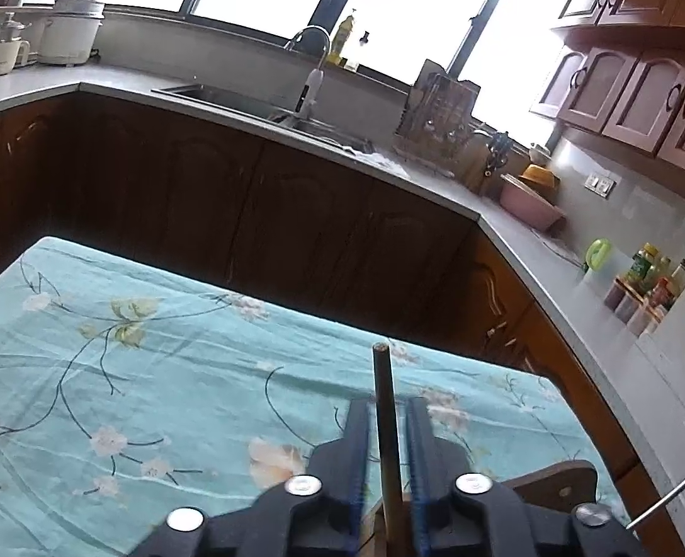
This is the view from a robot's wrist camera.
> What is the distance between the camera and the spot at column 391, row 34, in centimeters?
149.9
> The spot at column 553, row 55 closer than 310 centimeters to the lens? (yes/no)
Yes
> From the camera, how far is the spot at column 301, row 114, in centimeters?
139.1
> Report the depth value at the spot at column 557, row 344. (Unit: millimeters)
674
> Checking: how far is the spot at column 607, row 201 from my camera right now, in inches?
50.4
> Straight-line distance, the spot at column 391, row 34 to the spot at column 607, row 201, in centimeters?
118.0
